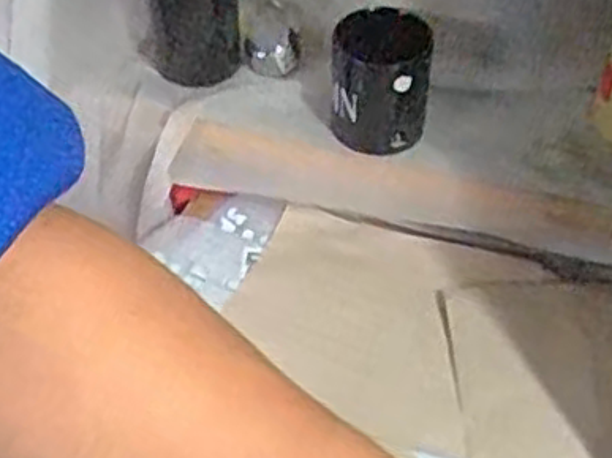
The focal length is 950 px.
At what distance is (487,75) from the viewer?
87.5 centimetres

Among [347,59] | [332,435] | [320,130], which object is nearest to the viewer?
[332,435]

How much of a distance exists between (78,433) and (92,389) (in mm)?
14

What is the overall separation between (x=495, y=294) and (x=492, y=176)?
105mm

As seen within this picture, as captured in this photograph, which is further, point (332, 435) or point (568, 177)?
point (568, 177)

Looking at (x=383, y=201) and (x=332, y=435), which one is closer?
(x=332, y=435)

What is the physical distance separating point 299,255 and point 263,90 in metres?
0.161

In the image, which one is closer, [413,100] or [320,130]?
[413,100]

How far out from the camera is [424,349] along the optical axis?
2.681 feet

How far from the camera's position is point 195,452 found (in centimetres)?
28.5

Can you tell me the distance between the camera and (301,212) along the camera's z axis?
90.7 centimetres

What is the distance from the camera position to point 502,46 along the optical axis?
863mm

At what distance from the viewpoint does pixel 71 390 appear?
29.3 centimetres

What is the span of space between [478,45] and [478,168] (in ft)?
0.386

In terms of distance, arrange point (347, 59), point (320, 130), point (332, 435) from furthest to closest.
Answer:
1. point (320, 130)
2. point (347, 59)
3. point (332, 435)

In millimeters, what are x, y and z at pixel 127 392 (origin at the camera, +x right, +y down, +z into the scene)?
(-54, 49, 291)

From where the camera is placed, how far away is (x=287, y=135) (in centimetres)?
84.6

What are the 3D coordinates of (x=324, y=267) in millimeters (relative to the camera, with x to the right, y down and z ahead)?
(18, 36, 901)

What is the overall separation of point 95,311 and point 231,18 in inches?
24.28

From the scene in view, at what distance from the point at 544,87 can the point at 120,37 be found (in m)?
0.403

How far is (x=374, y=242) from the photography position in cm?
89.1

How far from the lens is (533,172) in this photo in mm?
821

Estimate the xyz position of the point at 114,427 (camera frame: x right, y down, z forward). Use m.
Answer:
(-0.058, 0.060, 0.291)
